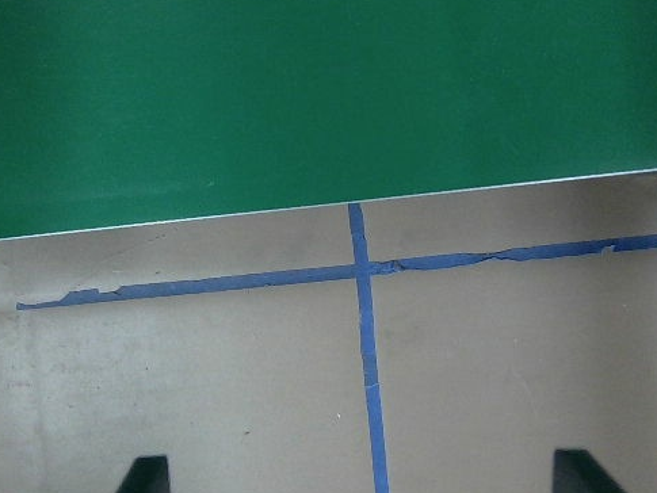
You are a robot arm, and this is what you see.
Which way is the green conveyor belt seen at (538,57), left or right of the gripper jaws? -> right
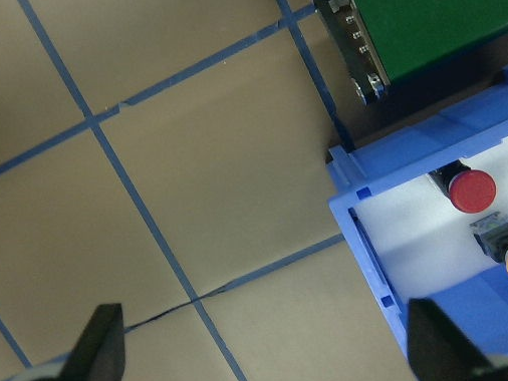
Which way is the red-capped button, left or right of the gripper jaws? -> right
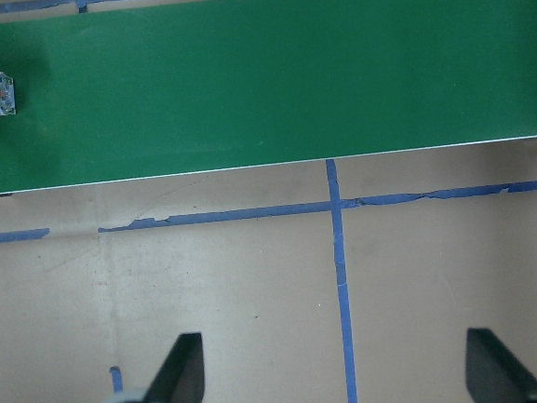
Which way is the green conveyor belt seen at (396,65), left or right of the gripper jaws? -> right
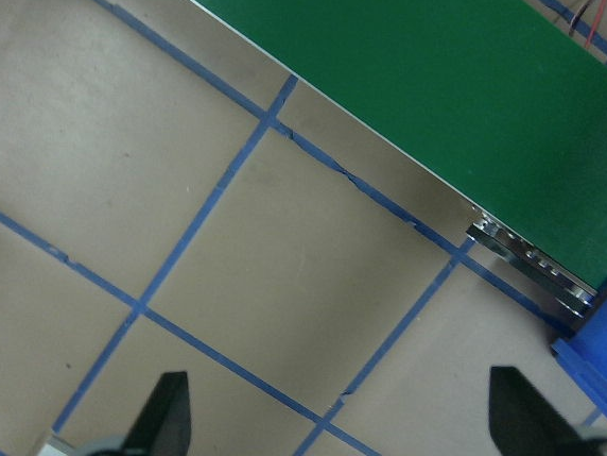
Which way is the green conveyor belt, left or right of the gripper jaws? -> right
